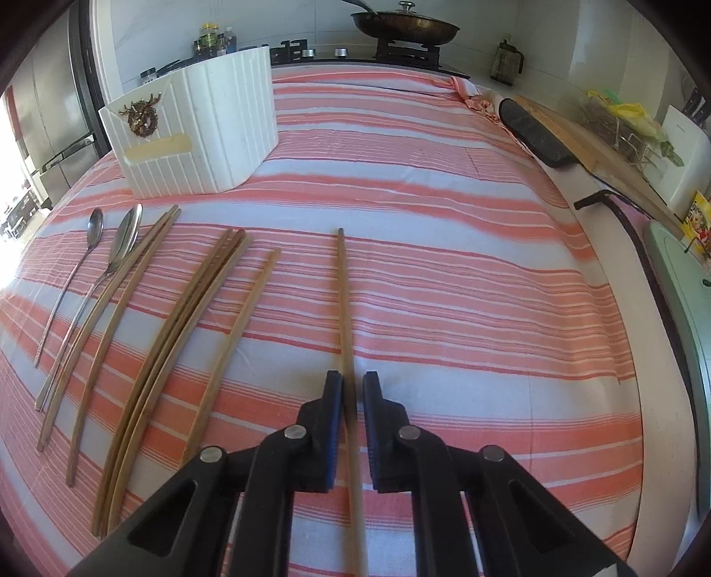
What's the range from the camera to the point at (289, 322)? It's about 143 millimetres away.
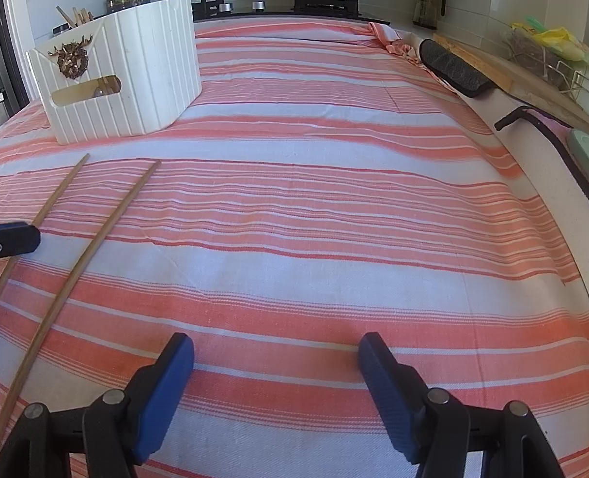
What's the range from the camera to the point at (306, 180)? It's about 191 millimetres away.
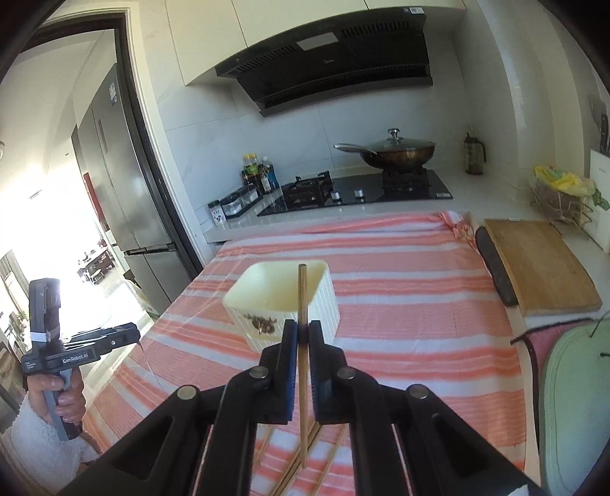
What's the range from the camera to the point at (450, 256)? It's about 483 millimetres away.
